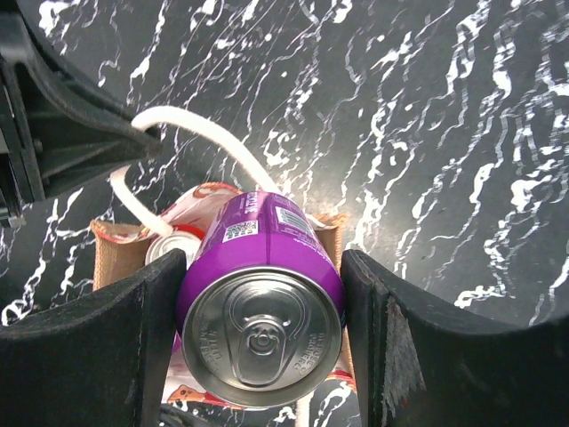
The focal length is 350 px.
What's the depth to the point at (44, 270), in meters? approximately 0.406 m
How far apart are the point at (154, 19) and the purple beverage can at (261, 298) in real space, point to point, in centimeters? approximately 42.4 cm
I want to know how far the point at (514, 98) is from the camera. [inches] approximately 16.7 in
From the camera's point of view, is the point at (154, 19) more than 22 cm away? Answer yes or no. yes
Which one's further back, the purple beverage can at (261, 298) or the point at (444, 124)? the point at (444, 124)
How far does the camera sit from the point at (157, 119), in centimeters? approximately 20.6 cm
